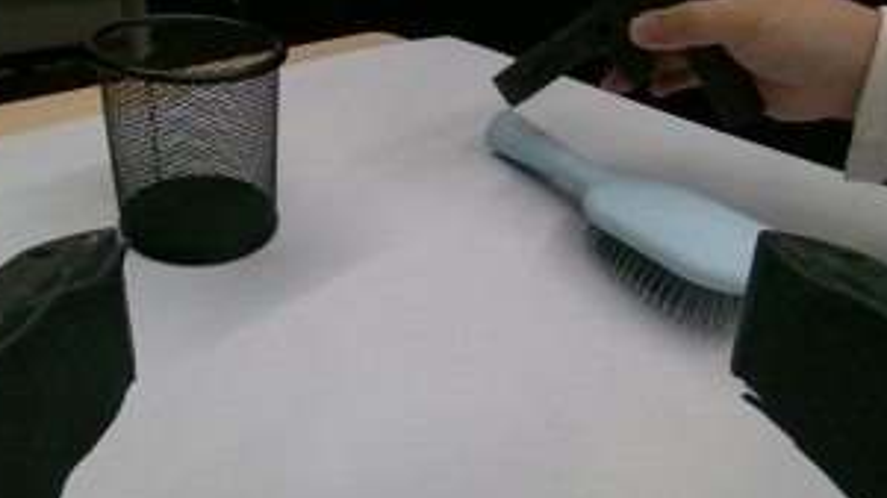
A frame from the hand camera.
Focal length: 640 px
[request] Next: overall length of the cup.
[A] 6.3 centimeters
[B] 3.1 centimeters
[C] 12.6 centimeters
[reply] C
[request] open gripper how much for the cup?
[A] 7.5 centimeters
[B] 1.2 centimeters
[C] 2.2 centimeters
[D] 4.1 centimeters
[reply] A
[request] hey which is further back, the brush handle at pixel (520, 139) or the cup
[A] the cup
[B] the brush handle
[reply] B
